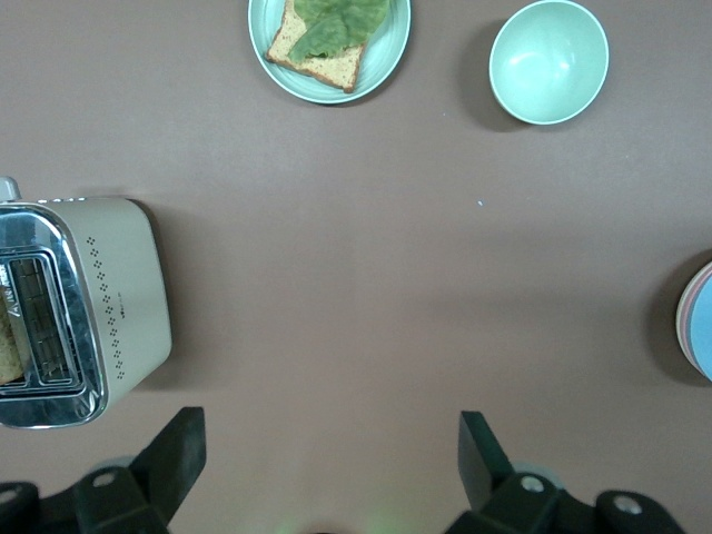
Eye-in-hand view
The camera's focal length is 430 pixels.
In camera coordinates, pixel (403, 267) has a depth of 0.60 m.
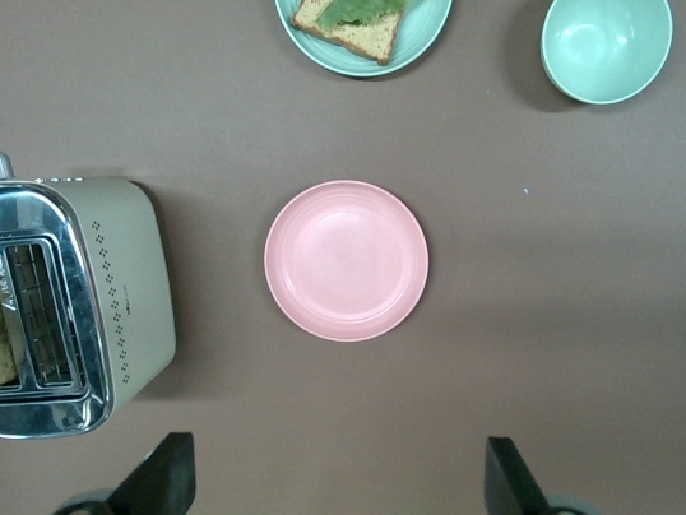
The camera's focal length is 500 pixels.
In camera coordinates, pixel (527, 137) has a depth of 0.58 m.
